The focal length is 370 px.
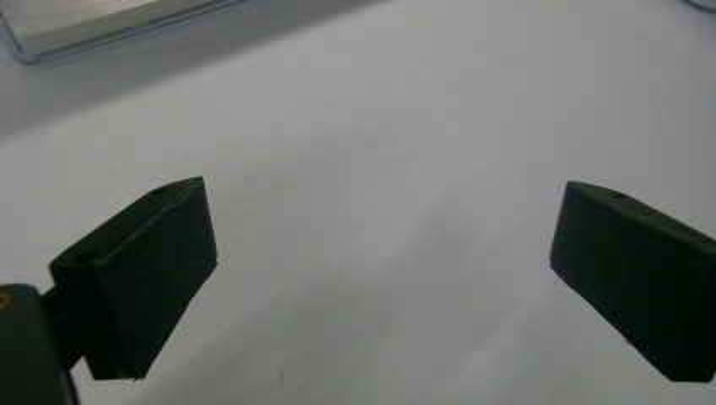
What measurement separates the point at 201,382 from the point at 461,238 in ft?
0.356

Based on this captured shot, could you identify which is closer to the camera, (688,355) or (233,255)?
(688,355)

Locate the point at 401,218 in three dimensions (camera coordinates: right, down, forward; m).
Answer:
(0.018, 0.007, 0.156)

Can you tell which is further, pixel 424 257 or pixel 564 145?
pixel 564 145

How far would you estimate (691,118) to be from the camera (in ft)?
0.688

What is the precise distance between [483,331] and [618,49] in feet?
0.735

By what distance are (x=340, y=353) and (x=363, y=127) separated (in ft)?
0.350

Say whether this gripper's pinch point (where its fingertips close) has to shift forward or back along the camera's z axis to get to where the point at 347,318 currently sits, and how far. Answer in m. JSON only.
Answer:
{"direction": "forward", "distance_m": 0.019}

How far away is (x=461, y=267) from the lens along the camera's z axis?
146mm

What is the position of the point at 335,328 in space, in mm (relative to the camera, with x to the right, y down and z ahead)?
(-8, 44, 128)

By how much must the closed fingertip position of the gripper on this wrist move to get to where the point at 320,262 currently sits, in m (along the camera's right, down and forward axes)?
(-0.025, 0.021, 0.030)

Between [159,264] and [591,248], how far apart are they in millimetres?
93

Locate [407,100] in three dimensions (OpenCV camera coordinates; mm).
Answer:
(27, -55, 196)

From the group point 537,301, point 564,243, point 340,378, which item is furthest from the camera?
point 537,301

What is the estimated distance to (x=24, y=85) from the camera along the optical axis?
17.6 centimetres

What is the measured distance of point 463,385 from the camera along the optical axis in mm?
122

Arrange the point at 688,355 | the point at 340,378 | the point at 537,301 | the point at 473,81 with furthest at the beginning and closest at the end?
1. the point at 473,81
2. the point at 537,301
3. the point at 340,378
4. the point at 688,355

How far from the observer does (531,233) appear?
157 millimetres

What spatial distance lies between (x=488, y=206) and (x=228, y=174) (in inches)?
4.54

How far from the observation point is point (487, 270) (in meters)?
0.146

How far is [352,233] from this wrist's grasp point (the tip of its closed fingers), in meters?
0.041

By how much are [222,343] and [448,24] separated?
0.747 ft

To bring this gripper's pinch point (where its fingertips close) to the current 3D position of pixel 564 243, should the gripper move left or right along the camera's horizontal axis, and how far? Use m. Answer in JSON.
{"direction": "right", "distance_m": 0.042}

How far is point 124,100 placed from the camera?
177mm

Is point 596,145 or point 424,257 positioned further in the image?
point 596,145

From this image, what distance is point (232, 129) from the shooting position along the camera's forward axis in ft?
0.571

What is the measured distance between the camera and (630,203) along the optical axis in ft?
0.258
